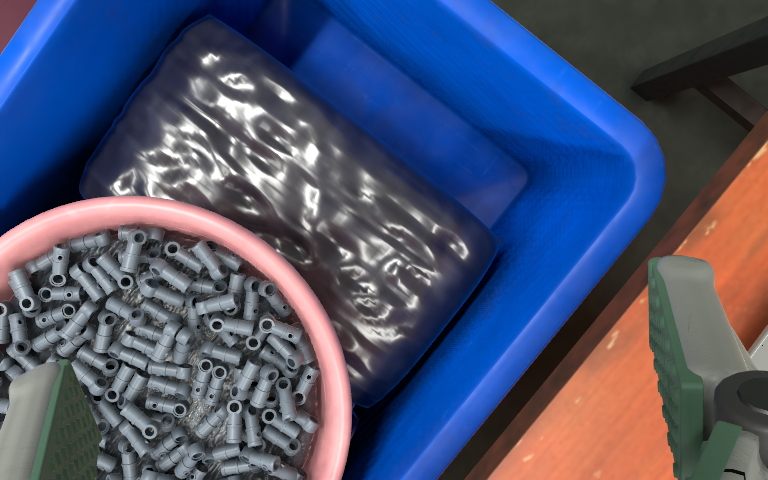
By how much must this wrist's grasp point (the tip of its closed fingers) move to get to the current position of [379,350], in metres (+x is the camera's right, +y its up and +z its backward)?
(0.001, -0.075, -0.427)

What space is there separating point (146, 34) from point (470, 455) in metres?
0.907

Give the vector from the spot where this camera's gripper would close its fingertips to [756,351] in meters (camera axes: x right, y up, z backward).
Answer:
(0.214, -0.035, -0.199)

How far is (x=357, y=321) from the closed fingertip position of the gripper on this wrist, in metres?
0.424

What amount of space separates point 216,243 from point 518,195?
16.27 inches

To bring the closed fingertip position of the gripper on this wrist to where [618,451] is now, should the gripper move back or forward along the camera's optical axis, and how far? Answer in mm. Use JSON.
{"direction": "forward", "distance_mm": 224}

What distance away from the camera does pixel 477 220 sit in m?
0.602

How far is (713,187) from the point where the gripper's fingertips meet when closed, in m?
0.307

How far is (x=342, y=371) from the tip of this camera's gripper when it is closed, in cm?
33.8

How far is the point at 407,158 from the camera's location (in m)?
0.782

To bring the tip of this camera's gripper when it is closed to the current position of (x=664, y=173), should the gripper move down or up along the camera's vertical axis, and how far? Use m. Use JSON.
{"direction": "up", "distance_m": 0.075}

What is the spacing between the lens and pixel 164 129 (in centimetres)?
56.3

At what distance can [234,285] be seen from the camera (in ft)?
1.615

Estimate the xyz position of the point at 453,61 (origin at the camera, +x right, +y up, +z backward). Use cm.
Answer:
(6.2, 16.0, -56.8)

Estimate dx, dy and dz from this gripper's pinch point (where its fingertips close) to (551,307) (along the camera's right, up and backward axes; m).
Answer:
(0.129, -0.023, -0.313)

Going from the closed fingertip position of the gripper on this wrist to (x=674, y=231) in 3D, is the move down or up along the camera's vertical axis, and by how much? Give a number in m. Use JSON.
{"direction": "up", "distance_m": 0.032}

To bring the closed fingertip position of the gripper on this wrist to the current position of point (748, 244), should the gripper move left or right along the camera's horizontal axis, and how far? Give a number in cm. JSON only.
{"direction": "right", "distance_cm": 21.6}

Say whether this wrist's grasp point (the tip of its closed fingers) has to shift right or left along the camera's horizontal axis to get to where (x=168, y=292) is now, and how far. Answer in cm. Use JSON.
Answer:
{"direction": "left", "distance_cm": 16.2}

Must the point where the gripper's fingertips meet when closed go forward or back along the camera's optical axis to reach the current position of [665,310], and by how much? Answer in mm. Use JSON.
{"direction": "back", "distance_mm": 29}

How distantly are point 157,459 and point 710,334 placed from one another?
0.488m
